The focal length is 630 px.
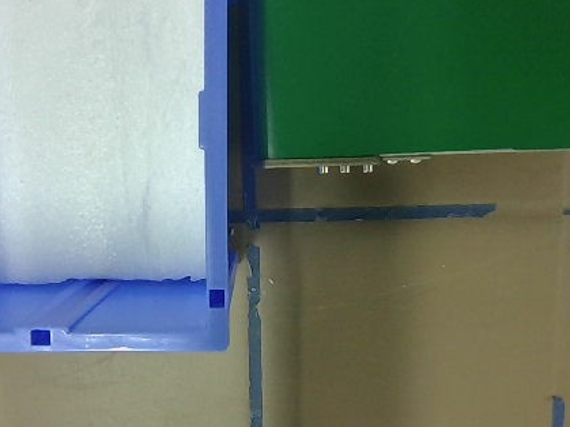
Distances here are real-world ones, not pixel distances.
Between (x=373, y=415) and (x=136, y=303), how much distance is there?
21.4cm

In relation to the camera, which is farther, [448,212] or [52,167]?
[448,212]

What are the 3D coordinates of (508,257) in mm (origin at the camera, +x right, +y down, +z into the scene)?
(170, 34, 484)

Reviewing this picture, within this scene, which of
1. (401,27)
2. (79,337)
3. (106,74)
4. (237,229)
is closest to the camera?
(79,337)

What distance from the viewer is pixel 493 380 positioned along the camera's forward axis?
0.492 metres

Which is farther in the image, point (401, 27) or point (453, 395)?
point (453, 395)

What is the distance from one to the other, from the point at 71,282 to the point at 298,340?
6.82 inches

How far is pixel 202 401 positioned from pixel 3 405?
0.153 meters

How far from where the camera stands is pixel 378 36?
1.291ft

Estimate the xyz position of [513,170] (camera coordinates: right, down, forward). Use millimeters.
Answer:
(171, -32, 478)

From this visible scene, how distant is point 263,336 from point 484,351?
0.173 metres

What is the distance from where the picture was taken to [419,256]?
0.480 meters

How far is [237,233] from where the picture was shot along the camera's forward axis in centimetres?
47.3

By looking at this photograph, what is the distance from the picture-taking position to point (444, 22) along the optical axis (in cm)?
39.4

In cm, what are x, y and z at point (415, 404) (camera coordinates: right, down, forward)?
(10.3, 15.0, 49.0)

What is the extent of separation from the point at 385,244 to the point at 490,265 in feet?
0.271

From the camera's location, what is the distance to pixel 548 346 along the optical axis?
491 millimetres

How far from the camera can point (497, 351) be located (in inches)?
19.28

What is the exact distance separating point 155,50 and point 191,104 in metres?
0.042

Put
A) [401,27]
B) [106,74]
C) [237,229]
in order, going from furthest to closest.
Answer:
1. [237,229]
2. [106,74]
3. [401,27]

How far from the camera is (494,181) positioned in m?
0.478

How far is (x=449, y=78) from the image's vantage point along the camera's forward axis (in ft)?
1.301

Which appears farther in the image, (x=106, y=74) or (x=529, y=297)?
(x=529, y=297)
